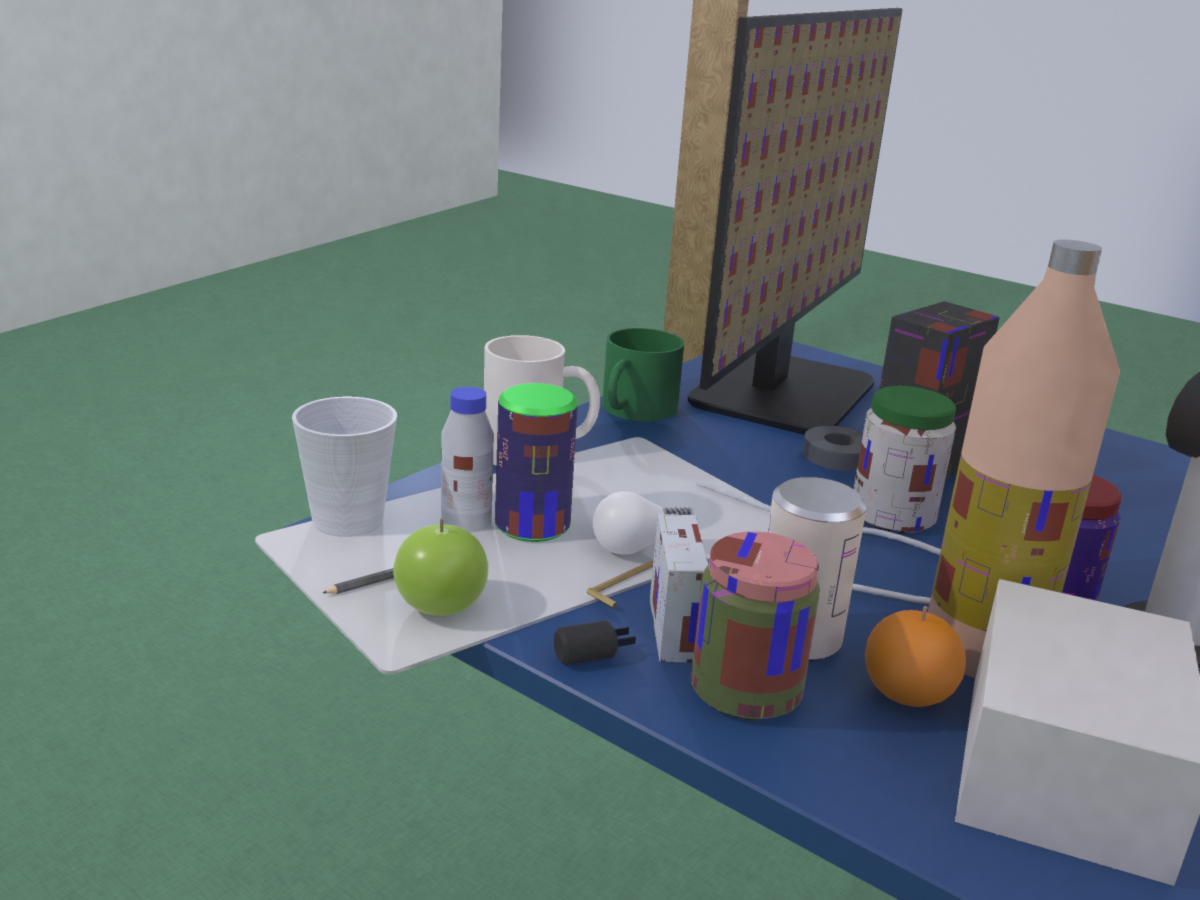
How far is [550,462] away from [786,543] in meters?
0.241

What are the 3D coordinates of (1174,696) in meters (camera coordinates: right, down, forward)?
(0.339, 0.146, 0.671)

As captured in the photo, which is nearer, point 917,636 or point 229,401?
point 917,636

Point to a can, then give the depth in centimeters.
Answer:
(535,461), 93.0 centimeters

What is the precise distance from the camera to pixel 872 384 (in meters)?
1.369

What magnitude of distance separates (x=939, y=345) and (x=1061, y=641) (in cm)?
40.0

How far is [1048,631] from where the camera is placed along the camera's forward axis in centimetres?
72.8

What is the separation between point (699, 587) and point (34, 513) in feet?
7.507

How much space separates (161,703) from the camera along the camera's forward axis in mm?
2021

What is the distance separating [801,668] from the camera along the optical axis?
2.482 feet

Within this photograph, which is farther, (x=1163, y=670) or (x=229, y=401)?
(x=229, y=401)

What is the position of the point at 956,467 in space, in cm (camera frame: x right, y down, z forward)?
(36.2, 1.8, 115.2)

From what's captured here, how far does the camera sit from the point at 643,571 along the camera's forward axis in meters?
0.931

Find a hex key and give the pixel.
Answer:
(614, 581)

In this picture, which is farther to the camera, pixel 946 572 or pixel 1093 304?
pixel 946 572

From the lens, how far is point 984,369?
0.770 m

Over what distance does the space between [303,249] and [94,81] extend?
1233 mm

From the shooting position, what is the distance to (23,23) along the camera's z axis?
3.517m

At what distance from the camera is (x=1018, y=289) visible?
198.46 inches
